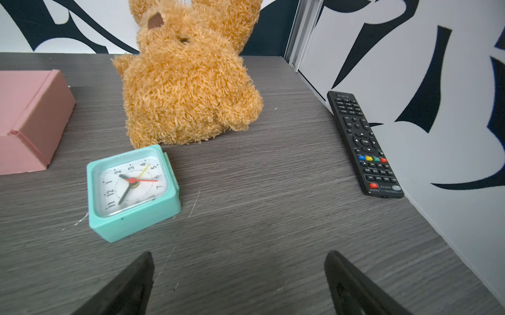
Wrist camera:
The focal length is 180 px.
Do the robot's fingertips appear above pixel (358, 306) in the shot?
yes

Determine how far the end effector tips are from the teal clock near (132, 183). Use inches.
4.2

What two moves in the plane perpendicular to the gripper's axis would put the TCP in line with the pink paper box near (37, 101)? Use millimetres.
198 left / 58 up

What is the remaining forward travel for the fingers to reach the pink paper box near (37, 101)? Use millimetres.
120

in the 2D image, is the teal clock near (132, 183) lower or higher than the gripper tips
higher

